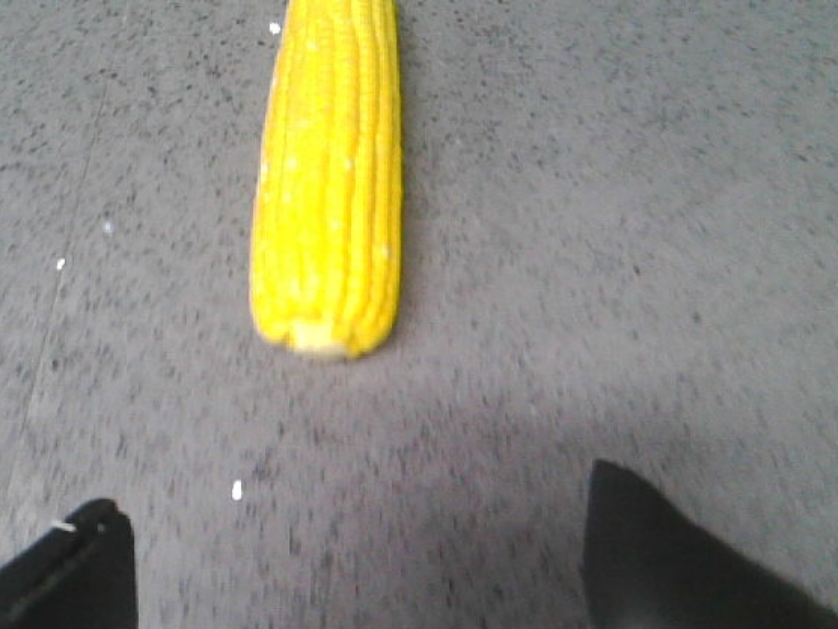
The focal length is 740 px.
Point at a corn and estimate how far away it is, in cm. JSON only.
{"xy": [327, 225], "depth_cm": 23.7}
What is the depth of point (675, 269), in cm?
28.6
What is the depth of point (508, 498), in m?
0.255
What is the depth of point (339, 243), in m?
0.236
